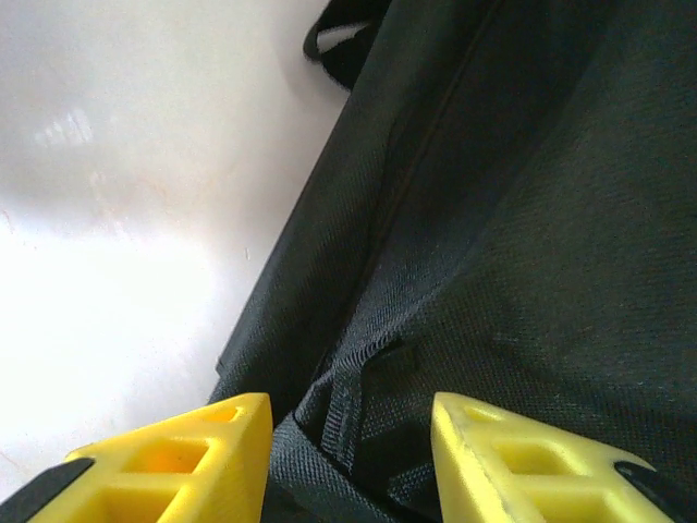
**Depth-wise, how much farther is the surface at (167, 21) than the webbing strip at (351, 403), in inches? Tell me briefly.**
About 2.4 inches further away.

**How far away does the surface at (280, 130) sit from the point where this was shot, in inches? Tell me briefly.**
Estimated at 6.9 inches.

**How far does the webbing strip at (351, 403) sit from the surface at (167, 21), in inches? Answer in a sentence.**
It comes to 6.4 inches.

